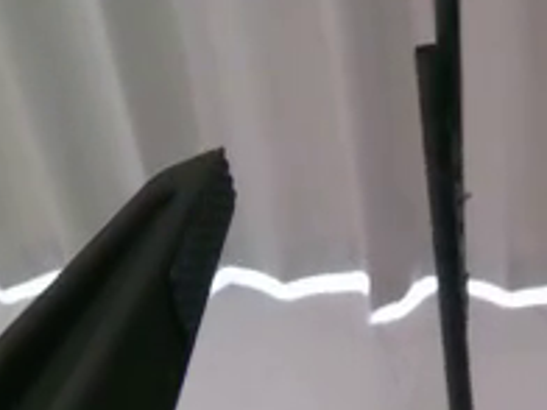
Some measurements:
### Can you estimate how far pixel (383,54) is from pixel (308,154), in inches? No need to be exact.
10 in

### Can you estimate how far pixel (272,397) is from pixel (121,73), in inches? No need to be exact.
23 in

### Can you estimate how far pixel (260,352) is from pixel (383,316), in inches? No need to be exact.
9 in

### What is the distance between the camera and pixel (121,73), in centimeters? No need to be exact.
159 cm

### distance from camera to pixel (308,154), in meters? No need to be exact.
1.61 m

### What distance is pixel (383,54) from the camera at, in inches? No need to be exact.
58 in

